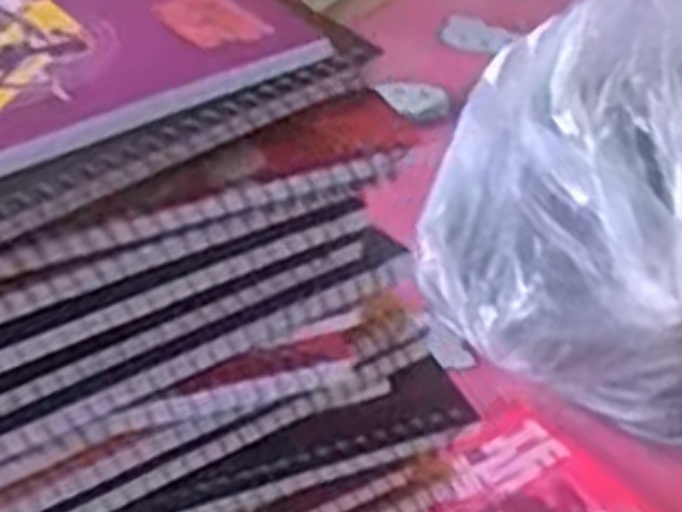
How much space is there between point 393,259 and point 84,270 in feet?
0.329

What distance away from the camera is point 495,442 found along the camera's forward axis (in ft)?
2.691

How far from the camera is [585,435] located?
0.835 m

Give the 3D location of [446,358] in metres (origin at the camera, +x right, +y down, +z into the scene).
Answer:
(0.067, 0.065, 0.895)

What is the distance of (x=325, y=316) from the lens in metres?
0.415

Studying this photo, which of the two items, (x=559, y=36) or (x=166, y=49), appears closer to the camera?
(x=166, y=49)

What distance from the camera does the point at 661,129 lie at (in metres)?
0.740

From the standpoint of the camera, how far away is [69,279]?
367 mm

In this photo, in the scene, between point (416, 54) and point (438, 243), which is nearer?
point (438, 243)

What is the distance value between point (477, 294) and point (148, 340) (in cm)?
45.1

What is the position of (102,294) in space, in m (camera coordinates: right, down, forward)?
(-0.064, 0.010, 0.373)

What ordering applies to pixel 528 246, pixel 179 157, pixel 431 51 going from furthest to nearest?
pixel 431 51 → pixel 528 246 → pixel 179 157

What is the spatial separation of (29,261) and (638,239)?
1.474 ft

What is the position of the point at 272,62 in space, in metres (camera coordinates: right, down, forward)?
(-0.019, -0.052, 0.376)

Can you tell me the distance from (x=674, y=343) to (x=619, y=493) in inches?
3.51

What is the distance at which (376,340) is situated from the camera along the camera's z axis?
1.427 ft

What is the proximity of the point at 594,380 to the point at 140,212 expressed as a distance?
18.37 inches

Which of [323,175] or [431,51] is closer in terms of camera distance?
[323,175]

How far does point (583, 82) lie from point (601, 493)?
0.240 meters

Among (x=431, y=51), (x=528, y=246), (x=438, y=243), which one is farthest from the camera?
(x=431, y=51)

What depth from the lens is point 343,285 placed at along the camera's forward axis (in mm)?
414

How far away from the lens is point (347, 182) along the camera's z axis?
1.279ft

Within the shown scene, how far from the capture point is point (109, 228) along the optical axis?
1.205 ft
